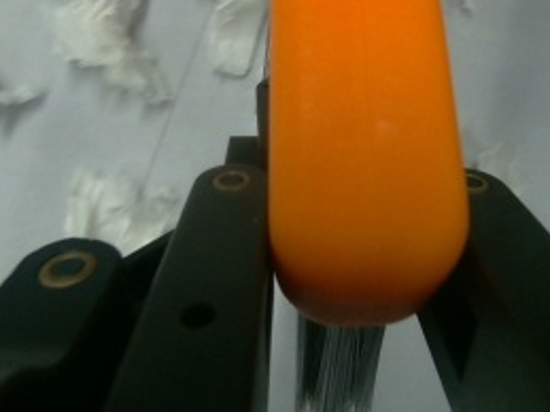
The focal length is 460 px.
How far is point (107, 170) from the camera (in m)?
0.168
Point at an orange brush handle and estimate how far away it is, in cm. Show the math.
Pixel: (366, 192)
Endpoints: (270, 113), (453, 113)
Apparent size = 453 - 270 = 183 px
Physical size ≈ 2.8 cm
Distance from the camera = focal length · physical size / apparent size = 460 · 2.8 / 183 = 7.0 cm
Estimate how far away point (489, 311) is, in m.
0.060
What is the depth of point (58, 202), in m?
0.166
